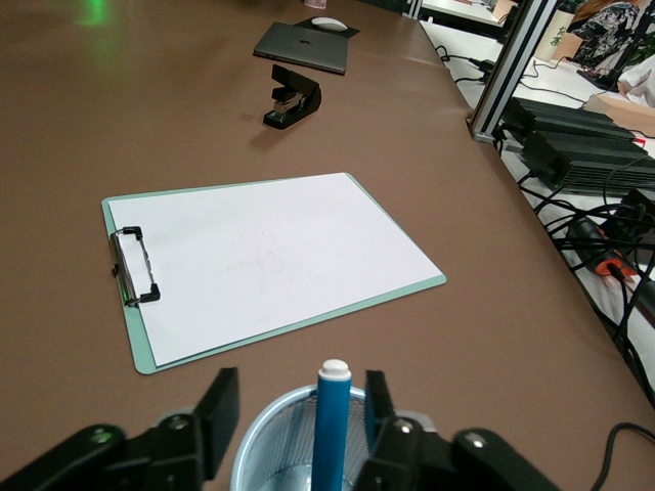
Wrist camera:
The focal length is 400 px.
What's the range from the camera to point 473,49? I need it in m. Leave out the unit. 1.460
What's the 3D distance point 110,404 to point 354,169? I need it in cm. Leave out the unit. 42.3
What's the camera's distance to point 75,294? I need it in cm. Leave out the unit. 32.1
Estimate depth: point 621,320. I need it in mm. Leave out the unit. 436
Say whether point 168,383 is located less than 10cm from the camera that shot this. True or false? False
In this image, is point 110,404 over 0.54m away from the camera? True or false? False
